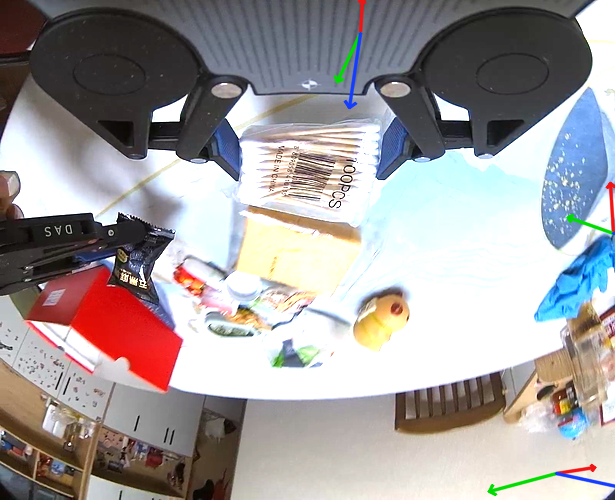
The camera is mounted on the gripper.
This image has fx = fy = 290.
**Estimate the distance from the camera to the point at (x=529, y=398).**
approx. 0.611 metres

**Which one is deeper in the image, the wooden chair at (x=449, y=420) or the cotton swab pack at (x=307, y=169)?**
the wooden chair

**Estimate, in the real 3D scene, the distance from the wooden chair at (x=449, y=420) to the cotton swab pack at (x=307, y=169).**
approx. 1.156 metres

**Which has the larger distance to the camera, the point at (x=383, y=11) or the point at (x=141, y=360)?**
the point at (x=141, y=360)

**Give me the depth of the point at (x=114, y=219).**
approx. 0.273 metres

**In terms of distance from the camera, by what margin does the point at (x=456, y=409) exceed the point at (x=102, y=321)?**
approx. 0.583 metres

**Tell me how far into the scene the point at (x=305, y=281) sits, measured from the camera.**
approx. 0.276 metres

